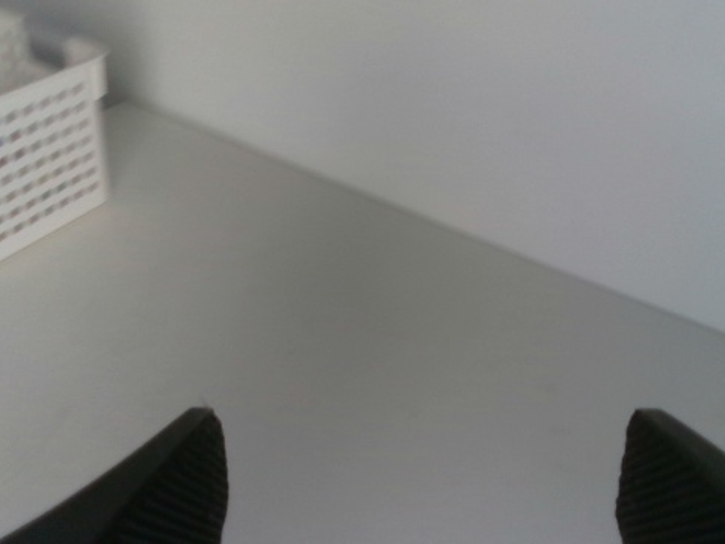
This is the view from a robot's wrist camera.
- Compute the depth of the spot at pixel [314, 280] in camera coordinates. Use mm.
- Somewhere near 625mm.
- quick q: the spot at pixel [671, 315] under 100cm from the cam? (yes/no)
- Yes
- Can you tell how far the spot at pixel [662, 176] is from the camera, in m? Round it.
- I'd say 0.52m.
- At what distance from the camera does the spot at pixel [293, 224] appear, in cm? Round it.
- Around 69cm.
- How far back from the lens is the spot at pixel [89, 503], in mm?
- Looks like 85mm.
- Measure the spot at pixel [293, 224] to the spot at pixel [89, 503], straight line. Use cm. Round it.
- It's about 61cm.
